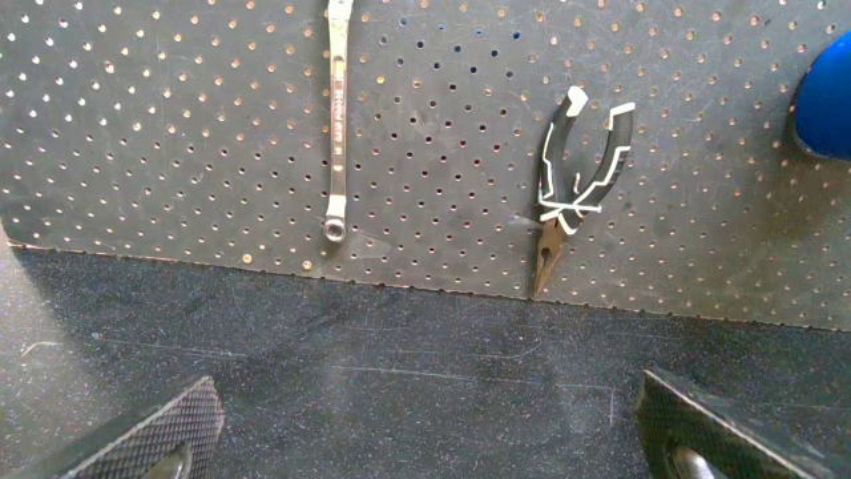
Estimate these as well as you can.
**Left or right: which way must the jaws travel to line up with the wrench seen at 338,120? Tell me briefly.**
Left, as far as I can tell.

**How far is the board seen at 439,200 laterally from where the fingertips are? (Unit: cm) Tell me briefly.**
About 0.2 cm to the right, I think.

**Tell me how much farther the gripper must advance to line up with the board seen at 439,200. (Unit: cm) Tell me briefly.**
Something like 25.5 cm.

**From the end effector's own viewpoint, up or down to point at the wrench seen at 338,120? Tell me briefly.**
Up, in the camera frame.

**How far ahead of your fingertips is the wrench seen at 338,120, counting only the way the gripper faces? (Unit: cm) Tell me briefly.**
About 24.3 cm along the axis.

